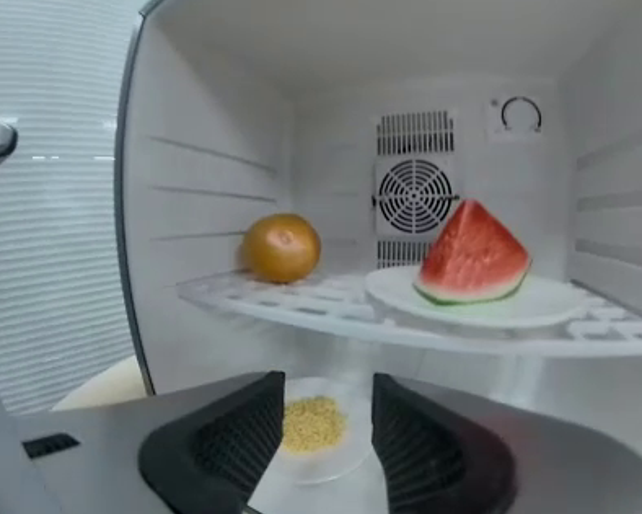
### Distance between the spot at pixel (310, 286) and the spot at pixel (532, 154) please
I need it in mm. Use a full sentence.
As the crow flies, the spot at pixel (310, 286) to the spot at pixel (532, 154) is 272 mm.

### Compared with the shelf seen at (285, 302), is the orange seen at (282, 247) closer to the camera? Write 1 for yes and 0 for no.
0

### Could you check which is nearer to the camera, the spot at pixel (532, 154) or the spot at pixel (478, 46)? Use a full sentence.
In the depth comparison of the spot at pixel (532, 154) and the spot at pixel (478, 46), the closer one is the spot at pixel (478, 46).

### Estimate, in the real 3D scene, the distance from the shelf seen at (285, 302) to the orange seen at (282, 247). I need it in mm. Use a full sentence.
distance from the shelf seen at (285, 302) to the orange seen at (282, 247) is roughly 51 mm

### Report the point-to-point distance between the spot at pixel (214, 257) and the spot at pixel (393, 46). I need it in mm. Use a full sentence.
The estimated distance from the spot at pixel (393, 46) to the spot at pixel (214, 257) is 270 mm.

### how far is it the spot at pixel (427, 354) to the spot at pixel (271, 56)
I need it in mm. Use a full sentence.
The spot at pixel (427, 354) and the spot at pixel (271, 56) sit about 382 mm from each other.

### distance from camera to the spot at pixel (214, 257) in mm? Use a full sentence.
The spot at pixel (214, 257) appears at a camera distance of 236 mm.

